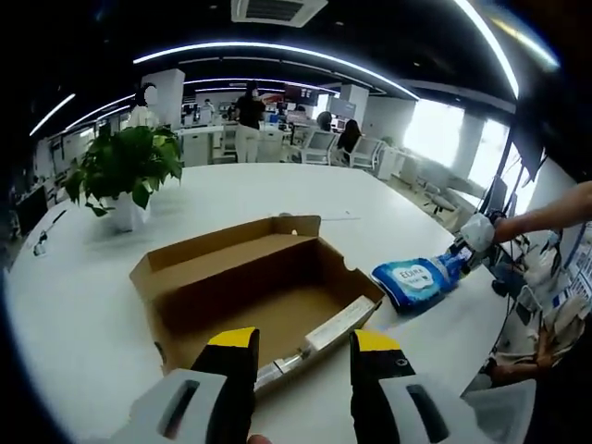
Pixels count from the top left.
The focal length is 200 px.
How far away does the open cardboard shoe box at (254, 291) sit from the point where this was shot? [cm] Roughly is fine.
31
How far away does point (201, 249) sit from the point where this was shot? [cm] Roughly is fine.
35
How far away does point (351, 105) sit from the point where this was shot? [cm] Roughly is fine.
290
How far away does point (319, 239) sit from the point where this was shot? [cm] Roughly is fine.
34
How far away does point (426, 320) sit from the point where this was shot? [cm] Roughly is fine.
32
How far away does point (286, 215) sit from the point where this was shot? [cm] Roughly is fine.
56
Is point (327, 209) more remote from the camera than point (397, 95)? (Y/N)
N
